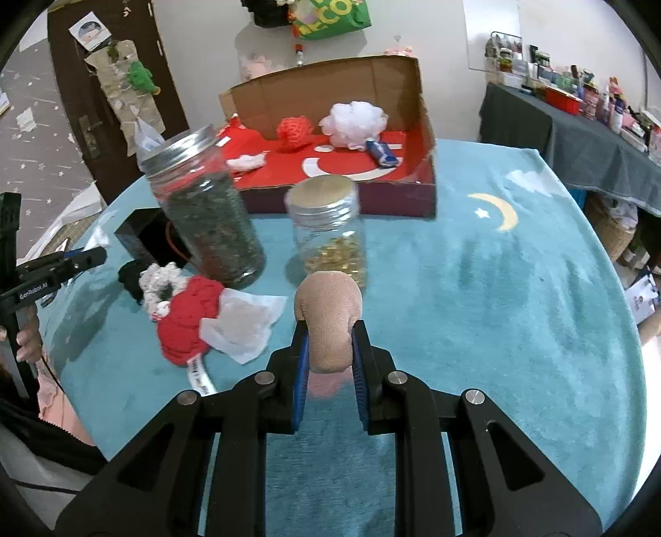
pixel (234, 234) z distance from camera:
17.7 cm
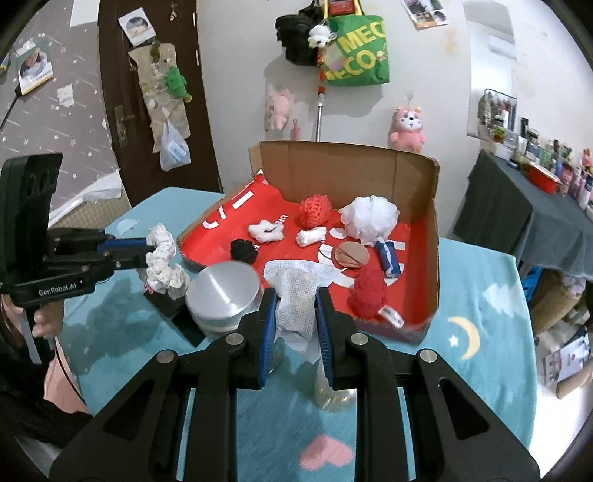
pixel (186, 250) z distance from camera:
33.6 cm
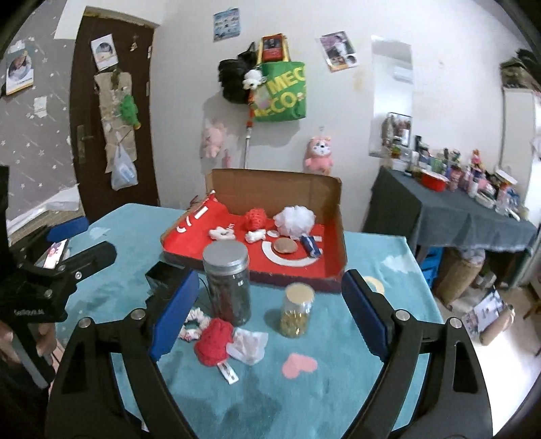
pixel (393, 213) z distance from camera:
94.8 cm
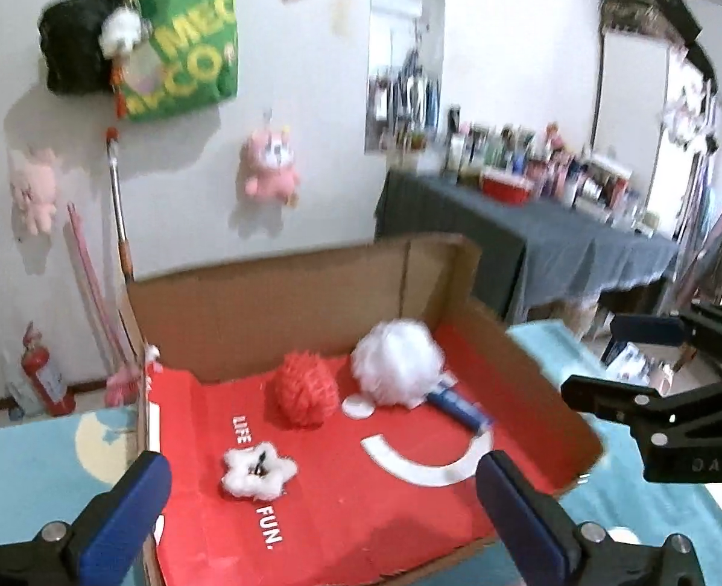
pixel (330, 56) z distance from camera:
102.6 cm
